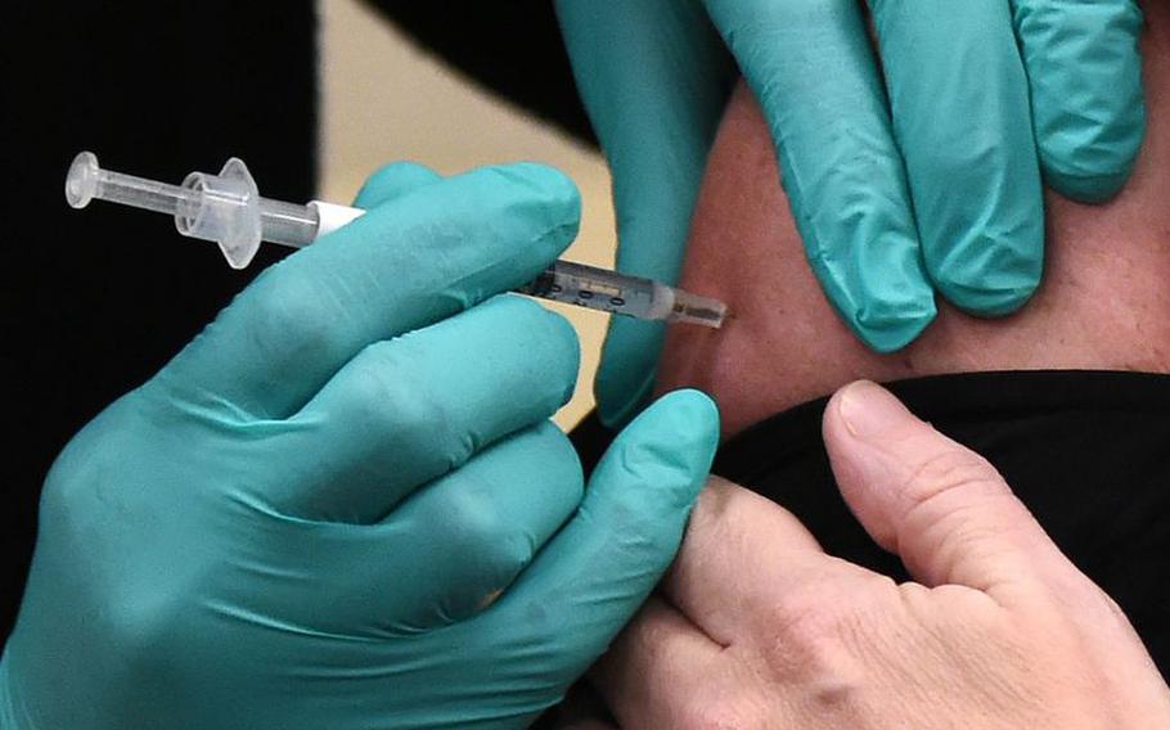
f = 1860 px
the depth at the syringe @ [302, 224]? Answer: 34.7 centimetres.
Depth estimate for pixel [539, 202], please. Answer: 35.0 centimetres.
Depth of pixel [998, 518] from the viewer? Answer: 31.7 centimetres.
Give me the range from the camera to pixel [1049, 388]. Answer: 33.9 centimetres.
